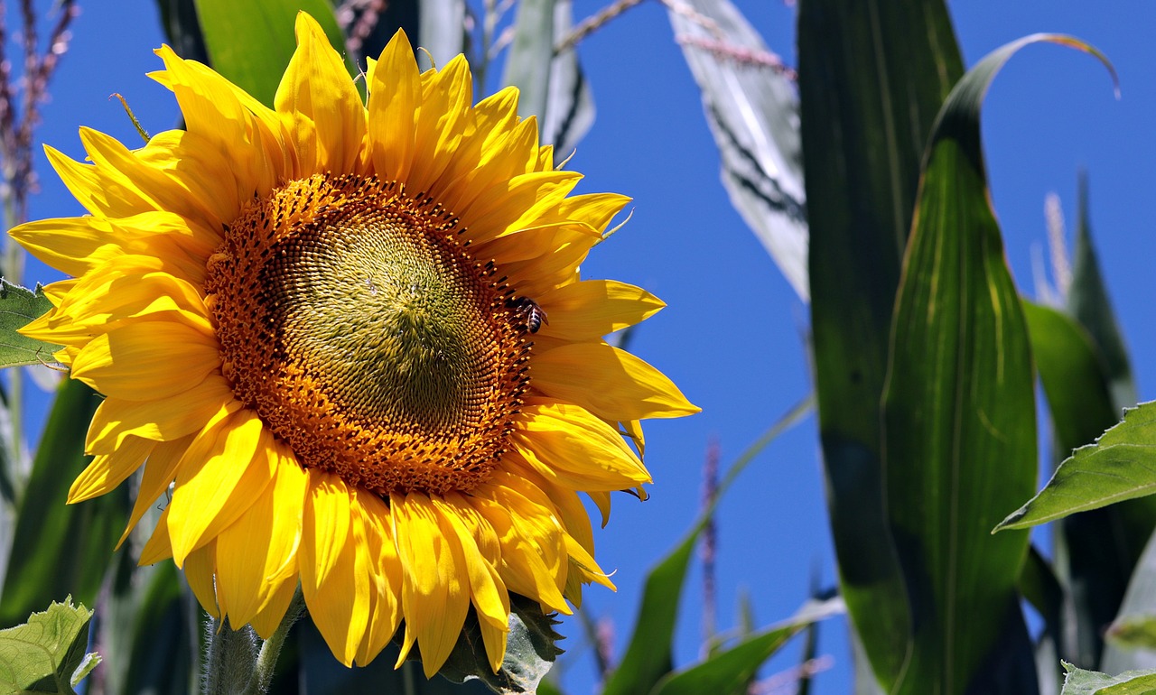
Operator: Work out how far the yellow petal near (334, 566) is from the flower disc near (351, 351). In cm, please. Number only.
Robot: 7
Operator: what depth is the yellow petal near (334, 566) at
In cm, please. Number only.
Robot: 49
Operator: Is the separation between the brown flower center and the camera under 80 centimetres?
Robot: Yes.
Operator: Depth of point (256, 423) from the viewer, in cm? Number only.
Robot: 50
Operator: Depth to the flower disc near (351, 351), please. In cm, please. Number only.
Robot: 52
